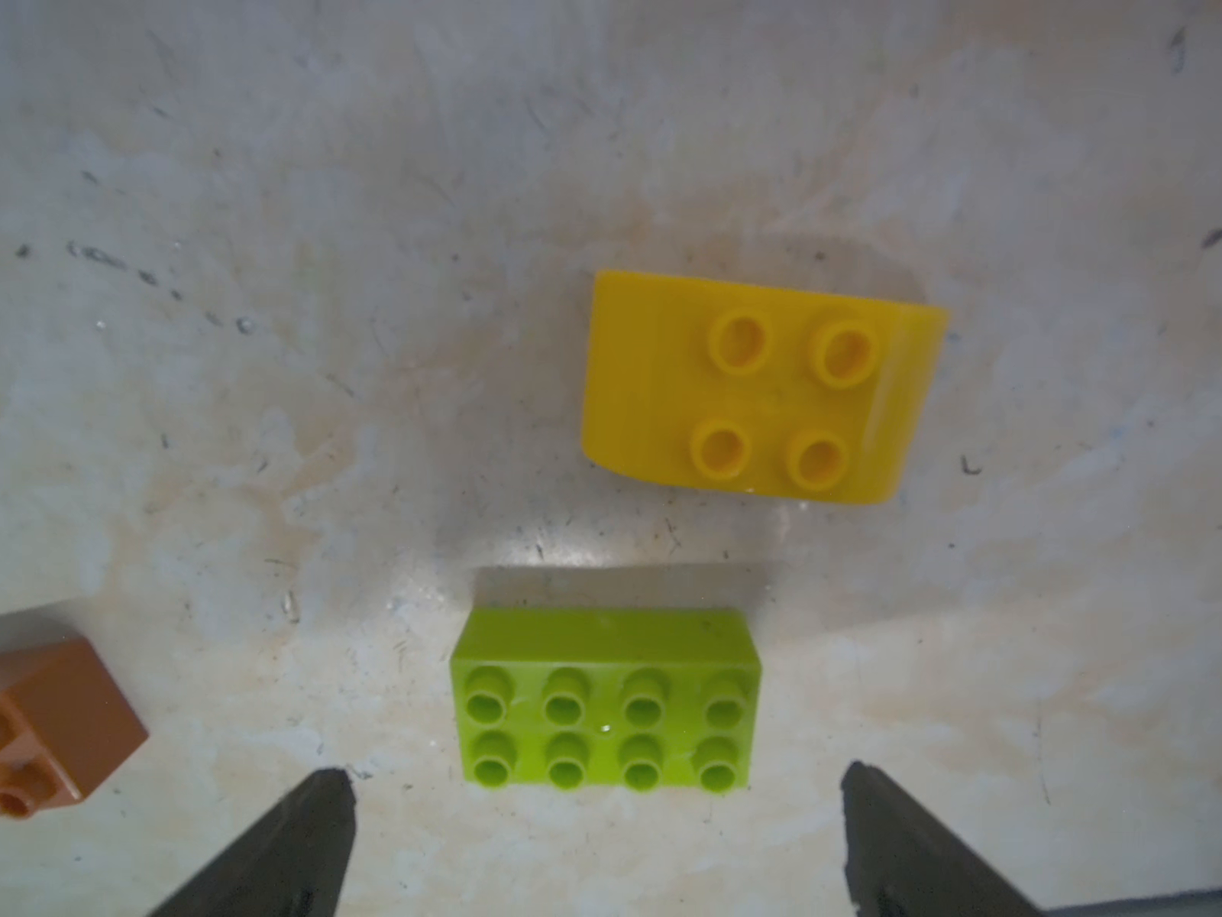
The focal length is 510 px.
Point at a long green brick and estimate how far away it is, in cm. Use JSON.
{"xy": [596, 695], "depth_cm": 10.3}
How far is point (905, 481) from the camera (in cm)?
10.4
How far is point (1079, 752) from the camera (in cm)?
12.6
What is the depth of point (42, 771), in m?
0.12
